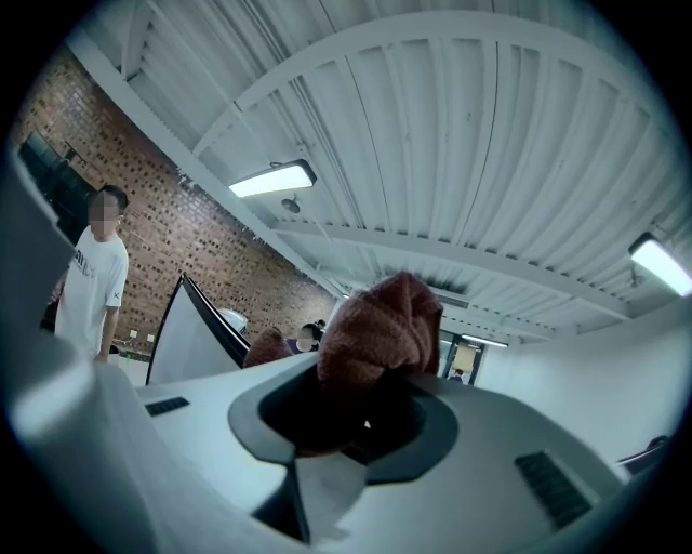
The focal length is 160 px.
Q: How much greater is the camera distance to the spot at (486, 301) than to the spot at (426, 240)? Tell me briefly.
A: I'd say 0.61 m.
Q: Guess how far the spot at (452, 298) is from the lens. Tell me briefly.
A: About 2.08 m from the camera.
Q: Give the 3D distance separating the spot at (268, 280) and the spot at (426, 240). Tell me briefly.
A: Roughly 2.66 m.
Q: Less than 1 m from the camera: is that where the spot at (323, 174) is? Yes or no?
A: no
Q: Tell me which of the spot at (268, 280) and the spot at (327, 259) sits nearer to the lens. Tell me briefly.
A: The spot at (268, 280) sits closer.
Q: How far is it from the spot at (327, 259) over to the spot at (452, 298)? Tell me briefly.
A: Just about 2.38 m.
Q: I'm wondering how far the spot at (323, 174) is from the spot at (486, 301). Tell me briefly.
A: 3.02 m or so.
